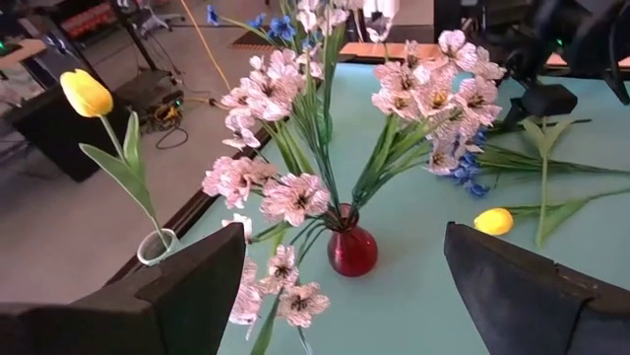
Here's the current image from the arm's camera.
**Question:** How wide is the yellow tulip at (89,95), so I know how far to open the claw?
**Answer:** Around 3.4 cm

